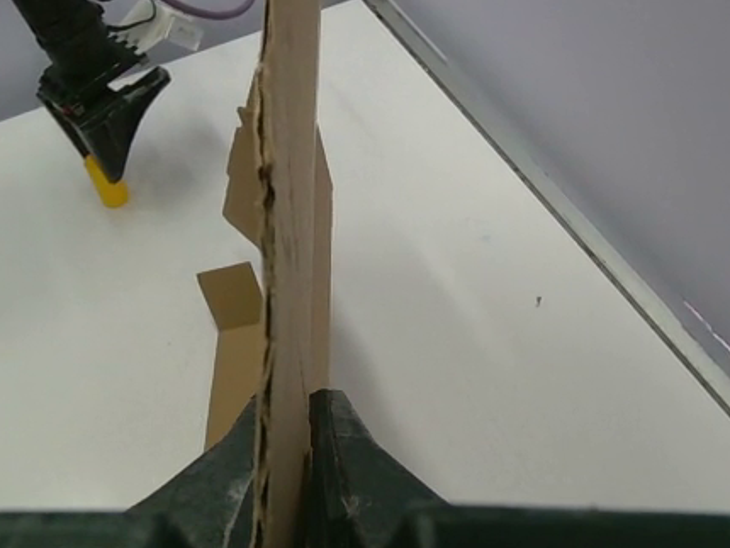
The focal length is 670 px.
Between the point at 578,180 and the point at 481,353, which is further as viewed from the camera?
the point at 578,180

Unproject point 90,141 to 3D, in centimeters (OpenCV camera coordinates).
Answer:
(-25.4, -12.3, 60.6)

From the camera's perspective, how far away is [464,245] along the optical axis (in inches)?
26.07

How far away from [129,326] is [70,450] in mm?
128

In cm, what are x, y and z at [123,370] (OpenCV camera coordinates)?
(-22.1, 8.8, 58.9)

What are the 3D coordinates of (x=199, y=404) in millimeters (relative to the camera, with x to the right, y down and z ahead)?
(-144, 114, 567)

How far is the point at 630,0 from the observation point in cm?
56.0

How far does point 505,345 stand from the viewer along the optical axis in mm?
594

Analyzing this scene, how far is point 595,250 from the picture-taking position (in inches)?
25.81

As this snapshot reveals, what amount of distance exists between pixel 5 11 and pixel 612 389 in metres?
0.782

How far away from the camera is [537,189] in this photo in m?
0.705

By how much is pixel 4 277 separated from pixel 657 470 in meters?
0.632

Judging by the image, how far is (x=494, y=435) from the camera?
0.544 m

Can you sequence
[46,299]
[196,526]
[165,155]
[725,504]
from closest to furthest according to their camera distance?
[196,526]
[725,504]
[46,299]
[165,155]

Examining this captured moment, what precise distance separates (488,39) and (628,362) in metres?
0.389

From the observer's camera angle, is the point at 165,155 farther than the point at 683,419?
Yes

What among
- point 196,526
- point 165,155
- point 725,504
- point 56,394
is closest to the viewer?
point 196,526

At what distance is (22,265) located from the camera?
667 millimetres

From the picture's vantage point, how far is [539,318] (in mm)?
610

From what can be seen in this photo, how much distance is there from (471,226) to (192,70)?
16.73 inches

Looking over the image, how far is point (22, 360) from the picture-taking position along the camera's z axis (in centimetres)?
59.8

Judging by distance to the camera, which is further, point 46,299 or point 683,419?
point 46,299

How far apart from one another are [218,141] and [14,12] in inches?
11.77
